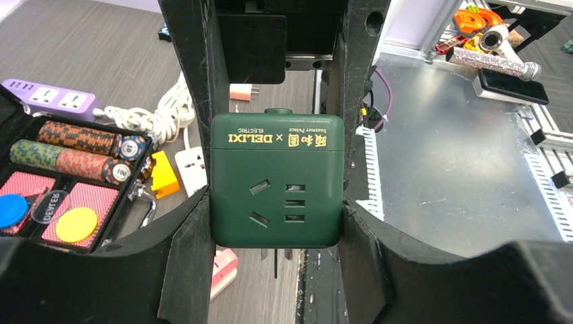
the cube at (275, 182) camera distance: 0.119 m
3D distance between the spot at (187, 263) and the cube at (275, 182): 0.047 m
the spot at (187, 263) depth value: 0.085 m
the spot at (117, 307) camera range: 0.055 m
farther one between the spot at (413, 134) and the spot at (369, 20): The spot at (413, 134)
